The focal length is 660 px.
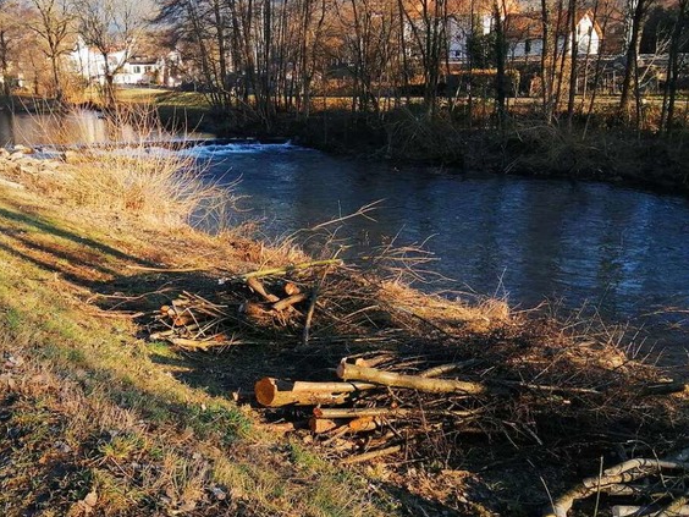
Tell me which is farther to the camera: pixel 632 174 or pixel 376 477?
pixel 632 174

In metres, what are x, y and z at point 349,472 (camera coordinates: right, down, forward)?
(0.04, 1.68, 5.24)

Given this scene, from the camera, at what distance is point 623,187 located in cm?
2515

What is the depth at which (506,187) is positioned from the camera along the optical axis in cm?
2526

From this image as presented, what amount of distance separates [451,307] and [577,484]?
4.81m

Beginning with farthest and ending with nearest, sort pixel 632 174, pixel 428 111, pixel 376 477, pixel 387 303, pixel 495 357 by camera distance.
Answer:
pixel 428 111 > pixel 632 174 > pixel 387 303 > pixel 495 357 > pixel 376 477

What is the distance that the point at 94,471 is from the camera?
3738 mm

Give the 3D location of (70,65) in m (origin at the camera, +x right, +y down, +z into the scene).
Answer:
(-22.59, -15.90, 54.99)

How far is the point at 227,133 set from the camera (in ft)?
136

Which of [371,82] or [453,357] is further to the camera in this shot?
[371,82]

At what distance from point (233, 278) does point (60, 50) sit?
49.8 m

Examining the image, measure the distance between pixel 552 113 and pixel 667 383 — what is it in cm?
2602

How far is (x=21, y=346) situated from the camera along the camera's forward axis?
17.6ft

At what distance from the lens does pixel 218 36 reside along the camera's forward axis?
44395 mm

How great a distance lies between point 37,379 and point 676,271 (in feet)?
45.7

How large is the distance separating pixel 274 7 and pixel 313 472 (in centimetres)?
4195

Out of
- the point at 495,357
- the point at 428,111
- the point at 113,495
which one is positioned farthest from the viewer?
the point at 428,111

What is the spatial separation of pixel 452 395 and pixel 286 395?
5.12 ft

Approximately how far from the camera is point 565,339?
693 cm

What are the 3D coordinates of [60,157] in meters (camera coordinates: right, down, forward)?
(-7.26, -2.59, 17.06)

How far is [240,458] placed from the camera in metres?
4.76

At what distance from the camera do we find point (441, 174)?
28405mm
